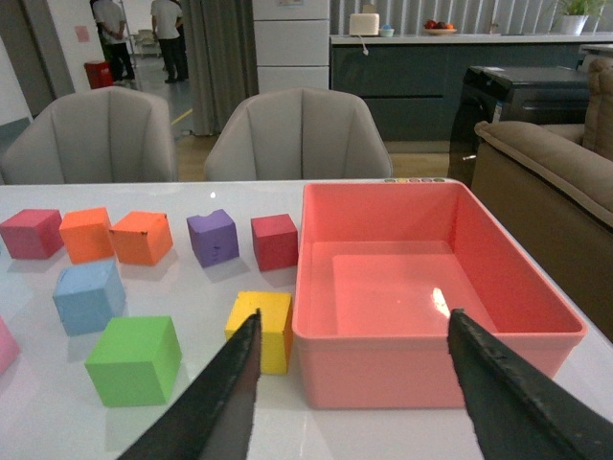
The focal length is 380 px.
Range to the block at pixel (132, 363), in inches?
The camera is 13.5 inches from the block at pixel (132, 363).
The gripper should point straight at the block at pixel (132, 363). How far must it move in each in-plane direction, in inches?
6.6 inches left and 8.0 inches down to line up with the block at pixel (132, 363).
